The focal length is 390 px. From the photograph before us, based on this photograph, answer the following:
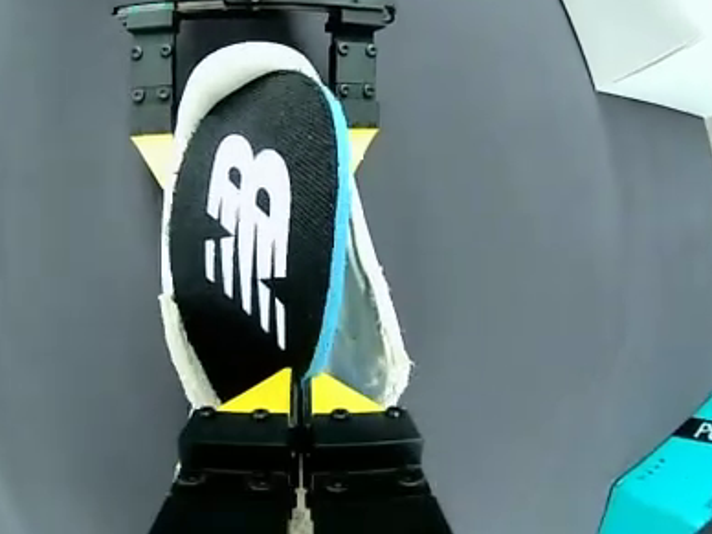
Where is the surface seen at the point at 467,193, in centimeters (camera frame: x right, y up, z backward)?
(7.4, 4.7, -24.5)

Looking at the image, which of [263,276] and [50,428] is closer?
[263,276]

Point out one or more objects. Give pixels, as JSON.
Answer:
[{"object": "black insole", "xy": [248, 239]}]

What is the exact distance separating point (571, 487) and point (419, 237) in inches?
11.47

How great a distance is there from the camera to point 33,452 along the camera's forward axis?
0.172 metres

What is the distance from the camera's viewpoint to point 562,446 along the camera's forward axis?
0.900ft

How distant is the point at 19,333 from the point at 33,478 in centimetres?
11.2

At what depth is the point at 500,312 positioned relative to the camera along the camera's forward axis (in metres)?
0.252

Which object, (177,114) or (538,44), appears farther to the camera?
(538,44)

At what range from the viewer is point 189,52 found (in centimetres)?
19.9

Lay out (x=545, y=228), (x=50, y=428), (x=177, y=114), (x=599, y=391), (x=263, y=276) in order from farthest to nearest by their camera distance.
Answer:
(x=599, y=391) > (x=545, y=228) > (x=50, y=428) > (x=177, y=114) > (x=263, y=276)

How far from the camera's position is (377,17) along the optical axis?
0.152 metres

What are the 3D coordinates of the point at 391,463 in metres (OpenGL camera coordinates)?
(0.009, -0.045, -0.080)

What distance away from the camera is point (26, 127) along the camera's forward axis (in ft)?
0.560

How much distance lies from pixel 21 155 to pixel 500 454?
0.399 metres

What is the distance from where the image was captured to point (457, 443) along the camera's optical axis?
0.809ft

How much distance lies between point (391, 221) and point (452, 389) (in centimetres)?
11.9

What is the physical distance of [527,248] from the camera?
0.845ft
